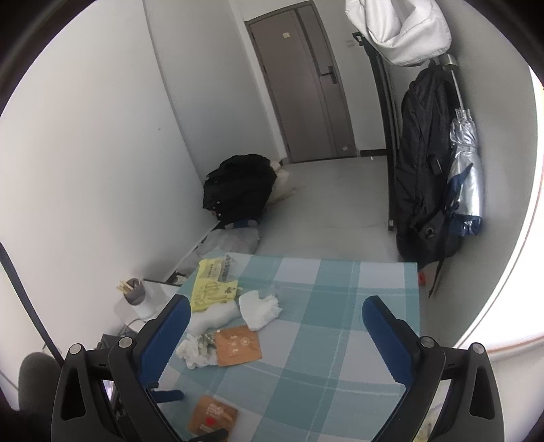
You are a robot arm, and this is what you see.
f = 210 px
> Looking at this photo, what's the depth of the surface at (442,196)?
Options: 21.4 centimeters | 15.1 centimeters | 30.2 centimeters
30.2 centimeters
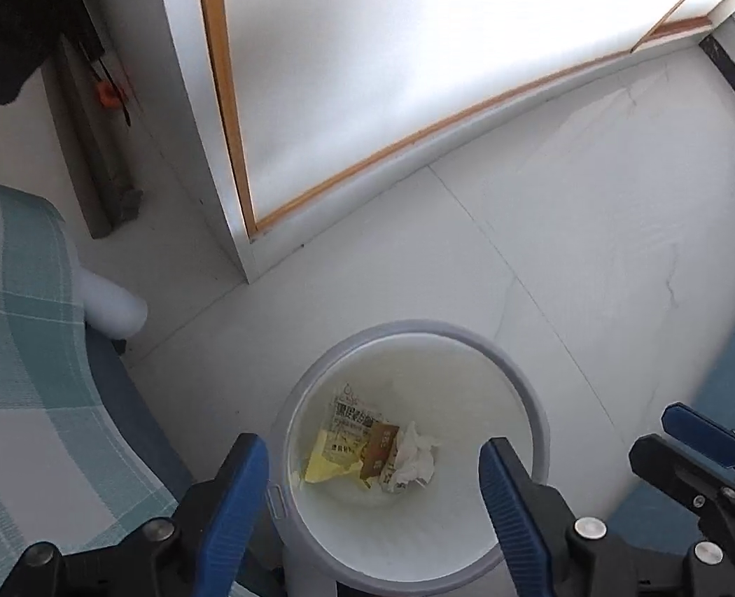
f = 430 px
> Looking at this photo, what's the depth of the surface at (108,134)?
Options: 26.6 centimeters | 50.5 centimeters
50.5 centimeters
